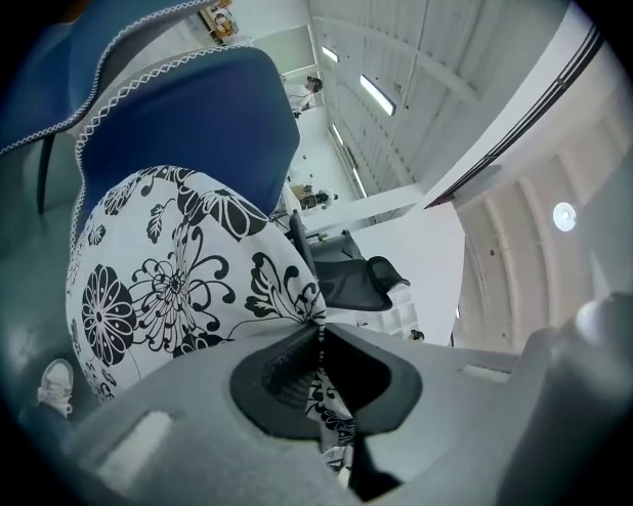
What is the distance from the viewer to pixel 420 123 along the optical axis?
1.616 m

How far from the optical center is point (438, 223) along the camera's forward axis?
271.9cm

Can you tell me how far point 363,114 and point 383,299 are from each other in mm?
4453

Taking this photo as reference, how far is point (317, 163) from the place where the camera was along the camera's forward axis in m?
5.017

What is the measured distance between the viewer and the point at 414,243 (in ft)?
8.942

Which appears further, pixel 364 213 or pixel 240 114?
pixel 364 213

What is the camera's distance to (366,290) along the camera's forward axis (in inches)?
28.78

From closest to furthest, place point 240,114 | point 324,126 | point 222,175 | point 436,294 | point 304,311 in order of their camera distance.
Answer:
1. point 304,311
2. point 240,114
3. point 222,175
4. point 436,294
5. point 324,126

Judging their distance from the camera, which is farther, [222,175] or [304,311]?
[222,175]

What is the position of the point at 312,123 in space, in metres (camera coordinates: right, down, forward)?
(-0.128, -4.677, 4.595)

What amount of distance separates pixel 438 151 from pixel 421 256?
187.2 centimetres

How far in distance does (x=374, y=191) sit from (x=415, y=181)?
199.3cm

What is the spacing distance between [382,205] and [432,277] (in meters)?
1.806

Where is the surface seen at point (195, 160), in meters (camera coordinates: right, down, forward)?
(-0.194, -0.147, 0.186)

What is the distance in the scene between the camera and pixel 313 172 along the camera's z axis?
196.42 inches

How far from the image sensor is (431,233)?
2.712 m

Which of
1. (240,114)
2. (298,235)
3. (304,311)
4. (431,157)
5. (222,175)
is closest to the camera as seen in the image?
(304,311)

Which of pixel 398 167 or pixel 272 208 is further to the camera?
pixel 398 167

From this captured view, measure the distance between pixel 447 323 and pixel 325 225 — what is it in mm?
3063

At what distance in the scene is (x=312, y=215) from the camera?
7.042 feet

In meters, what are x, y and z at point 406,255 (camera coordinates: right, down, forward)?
(1.701, 0.054, 2.705)

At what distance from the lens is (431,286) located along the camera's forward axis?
2.538 m

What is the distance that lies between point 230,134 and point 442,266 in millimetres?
3587
